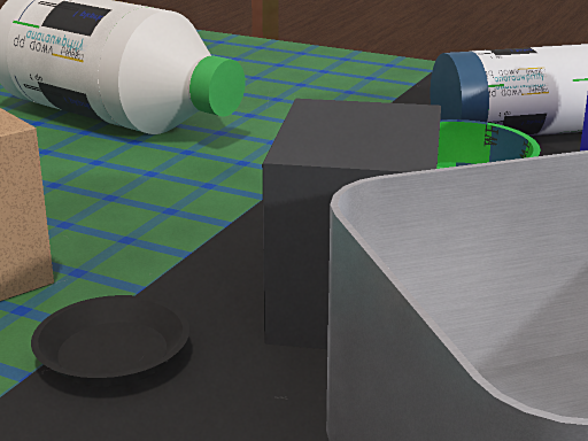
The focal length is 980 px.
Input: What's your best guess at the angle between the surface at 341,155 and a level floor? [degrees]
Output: 0 deg
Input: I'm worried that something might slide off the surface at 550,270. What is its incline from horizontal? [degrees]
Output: 90 deg
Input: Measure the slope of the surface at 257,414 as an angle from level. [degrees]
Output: 0 deg
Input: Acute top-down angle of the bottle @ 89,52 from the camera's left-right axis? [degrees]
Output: 36 deg
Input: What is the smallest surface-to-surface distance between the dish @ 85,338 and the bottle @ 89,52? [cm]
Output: 16.6 centimeters
